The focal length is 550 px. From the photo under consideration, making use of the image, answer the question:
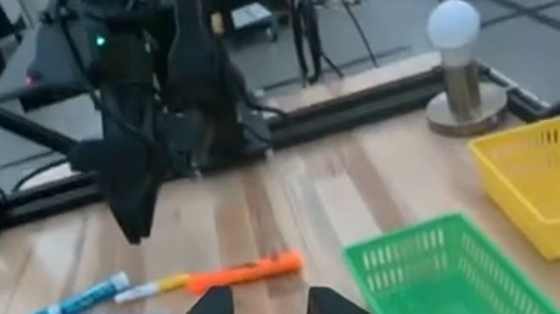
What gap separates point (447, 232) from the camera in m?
0.50

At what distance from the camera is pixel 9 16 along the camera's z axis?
13.074ft

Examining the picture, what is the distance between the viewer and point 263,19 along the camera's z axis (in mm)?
3744

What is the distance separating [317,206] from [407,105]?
239mm

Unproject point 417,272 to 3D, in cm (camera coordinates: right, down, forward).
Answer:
(12.5, 10.7, 50.9)

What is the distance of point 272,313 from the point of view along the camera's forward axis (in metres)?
0.52

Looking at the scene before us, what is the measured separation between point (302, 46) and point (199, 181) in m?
1.02

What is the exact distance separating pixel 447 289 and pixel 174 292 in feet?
0.89

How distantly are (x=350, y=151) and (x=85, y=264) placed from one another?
1.223 feet

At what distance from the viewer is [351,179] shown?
0.69 m

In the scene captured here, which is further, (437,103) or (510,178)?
(437,103)

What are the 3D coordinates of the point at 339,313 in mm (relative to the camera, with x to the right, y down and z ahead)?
(10, 26, 90)

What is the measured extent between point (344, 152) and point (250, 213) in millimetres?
161

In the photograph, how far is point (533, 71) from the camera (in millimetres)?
2680

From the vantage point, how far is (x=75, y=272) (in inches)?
25.05

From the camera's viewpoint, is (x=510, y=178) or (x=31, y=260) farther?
(x=31, y=260)

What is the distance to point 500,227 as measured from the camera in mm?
559

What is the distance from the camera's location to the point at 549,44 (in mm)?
2877

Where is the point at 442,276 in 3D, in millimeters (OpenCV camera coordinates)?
(147, 110, 510)

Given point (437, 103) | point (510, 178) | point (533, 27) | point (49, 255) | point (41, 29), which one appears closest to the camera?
point (41, 29)

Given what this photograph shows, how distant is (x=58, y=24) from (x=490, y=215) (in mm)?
454

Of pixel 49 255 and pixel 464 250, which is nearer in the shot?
pixel 464 250

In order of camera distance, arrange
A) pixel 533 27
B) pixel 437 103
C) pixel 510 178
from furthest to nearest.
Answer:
pixel 533 27 → pixel 437 103 → pixel 510 178
